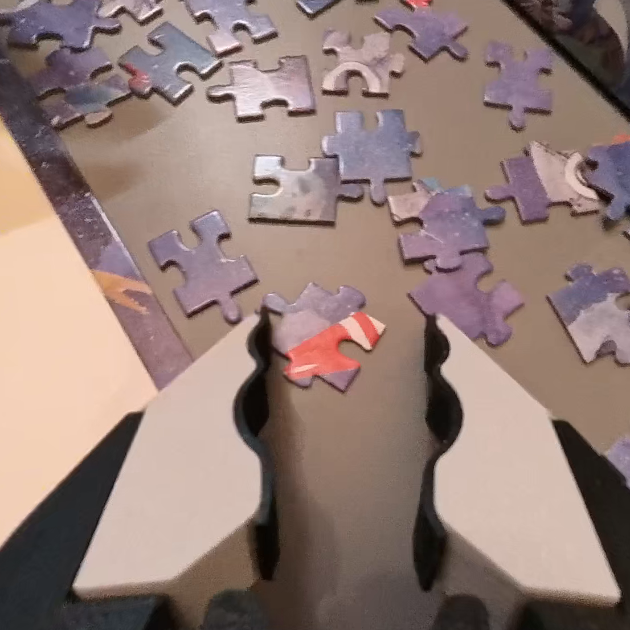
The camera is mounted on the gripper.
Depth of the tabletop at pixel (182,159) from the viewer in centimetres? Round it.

18 cm

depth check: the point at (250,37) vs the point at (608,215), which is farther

the point at (250,37)

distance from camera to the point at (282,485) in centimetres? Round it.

14 cm

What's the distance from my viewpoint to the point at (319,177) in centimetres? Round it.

18 cm

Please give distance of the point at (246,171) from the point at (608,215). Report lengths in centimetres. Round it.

13 cm

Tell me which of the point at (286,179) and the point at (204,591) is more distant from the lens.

the point at (286,179)

